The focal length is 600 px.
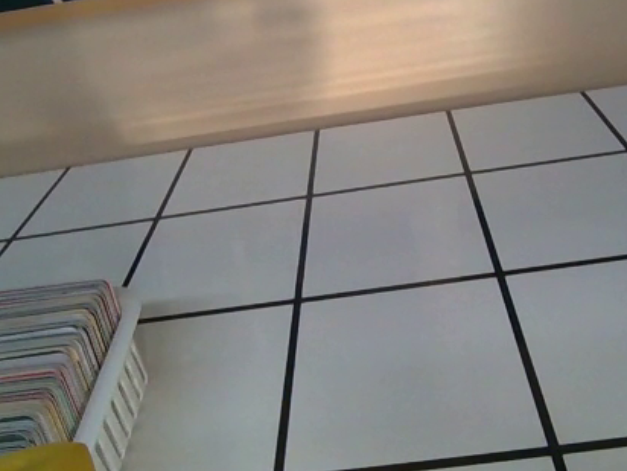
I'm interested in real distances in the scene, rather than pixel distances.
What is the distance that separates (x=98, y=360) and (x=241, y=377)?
0.062 metres

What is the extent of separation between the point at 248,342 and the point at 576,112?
0.922 ft

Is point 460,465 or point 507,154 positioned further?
point 507,154

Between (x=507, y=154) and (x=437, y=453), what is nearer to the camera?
(x=437, y=453)

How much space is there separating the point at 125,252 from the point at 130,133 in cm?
17.8

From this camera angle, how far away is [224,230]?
1.210 ft

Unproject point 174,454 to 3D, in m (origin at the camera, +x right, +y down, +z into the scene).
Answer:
(-0.054, 0.085, 0.237)

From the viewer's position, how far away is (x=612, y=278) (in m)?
0.265

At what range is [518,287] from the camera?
0.273 metres

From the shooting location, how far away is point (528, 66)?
45.9 cm

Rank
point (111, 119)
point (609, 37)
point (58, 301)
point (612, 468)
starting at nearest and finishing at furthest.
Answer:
point (612, 468), point (58, 301), point (609, 37), point (111, 119)

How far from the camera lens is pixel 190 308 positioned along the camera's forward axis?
0.312m

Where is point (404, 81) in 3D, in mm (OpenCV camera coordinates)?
(72, -122, 475)

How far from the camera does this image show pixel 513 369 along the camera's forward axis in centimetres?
23.5

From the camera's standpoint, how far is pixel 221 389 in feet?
0.854

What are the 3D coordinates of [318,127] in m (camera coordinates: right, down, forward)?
(0.005, -0.090, 0.504)

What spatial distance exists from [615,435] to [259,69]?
374 mm

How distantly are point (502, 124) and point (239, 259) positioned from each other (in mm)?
208

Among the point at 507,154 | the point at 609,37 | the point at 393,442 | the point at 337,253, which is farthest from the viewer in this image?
the point at 609,37

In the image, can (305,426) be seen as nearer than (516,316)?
Yes

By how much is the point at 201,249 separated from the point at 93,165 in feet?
0.590

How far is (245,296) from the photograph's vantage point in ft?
1.018

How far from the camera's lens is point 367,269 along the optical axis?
308mm
